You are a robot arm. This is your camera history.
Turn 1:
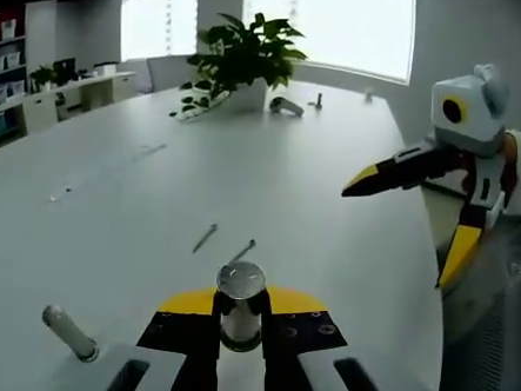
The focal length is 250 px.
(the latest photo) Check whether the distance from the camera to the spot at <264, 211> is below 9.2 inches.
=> no
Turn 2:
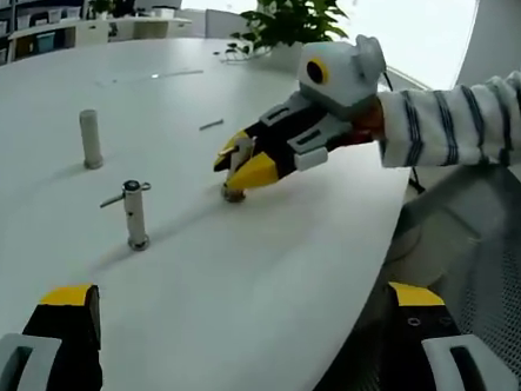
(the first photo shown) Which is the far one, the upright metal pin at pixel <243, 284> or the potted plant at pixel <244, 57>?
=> the potted plant
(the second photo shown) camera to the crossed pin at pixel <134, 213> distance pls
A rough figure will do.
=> 6 inches
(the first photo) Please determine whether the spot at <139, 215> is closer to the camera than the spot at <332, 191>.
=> yes
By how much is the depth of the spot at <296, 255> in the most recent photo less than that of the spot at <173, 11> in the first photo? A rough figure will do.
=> 89 inches
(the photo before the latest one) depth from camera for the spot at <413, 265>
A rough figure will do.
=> 11 inches
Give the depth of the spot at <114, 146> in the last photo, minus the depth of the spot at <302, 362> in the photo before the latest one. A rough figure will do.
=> 9 inches
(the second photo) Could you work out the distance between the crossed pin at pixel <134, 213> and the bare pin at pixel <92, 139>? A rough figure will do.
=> 5 inches
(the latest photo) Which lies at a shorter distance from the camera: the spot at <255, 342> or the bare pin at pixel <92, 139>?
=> the spot at <255, 342>
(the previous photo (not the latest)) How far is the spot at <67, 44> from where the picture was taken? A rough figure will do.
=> 123 inches
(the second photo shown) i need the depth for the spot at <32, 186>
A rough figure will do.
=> 7 inches
